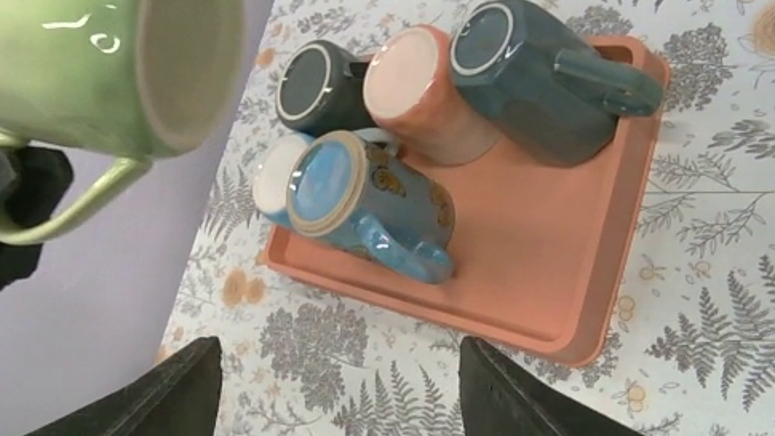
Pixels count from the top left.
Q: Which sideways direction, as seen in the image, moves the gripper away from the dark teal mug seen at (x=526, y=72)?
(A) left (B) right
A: A
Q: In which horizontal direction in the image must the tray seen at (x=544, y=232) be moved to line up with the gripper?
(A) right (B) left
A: B
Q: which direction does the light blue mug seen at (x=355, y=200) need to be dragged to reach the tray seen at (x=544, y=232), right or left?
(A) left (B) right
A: B
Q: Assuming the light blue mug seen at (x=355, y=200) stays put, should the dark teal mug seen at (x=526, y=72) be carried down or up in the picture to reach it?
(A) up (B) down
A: B
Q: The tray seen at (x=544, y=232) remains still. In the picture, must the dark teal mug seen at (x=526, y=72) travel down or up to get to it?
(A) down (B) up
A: A
